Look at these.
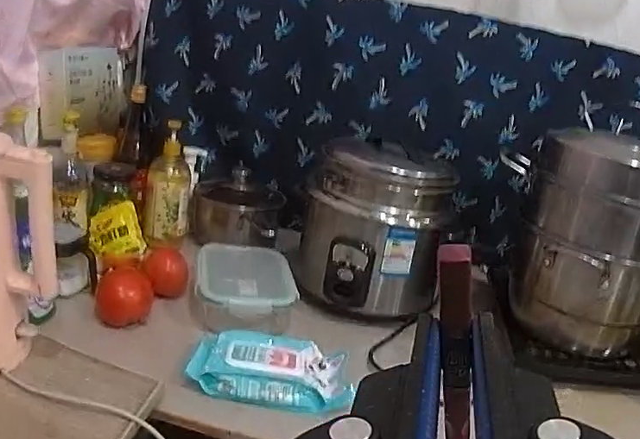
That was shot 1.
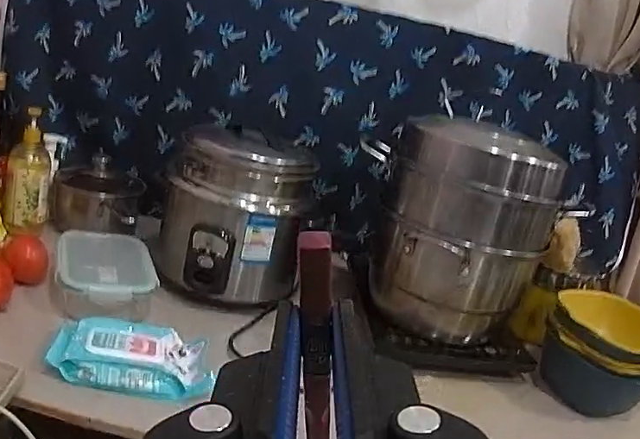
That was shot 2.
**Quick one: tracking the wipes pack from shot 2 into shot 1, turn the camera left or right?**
Right.

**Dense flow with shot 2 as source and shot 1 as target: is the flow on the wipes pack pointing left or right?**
Right.

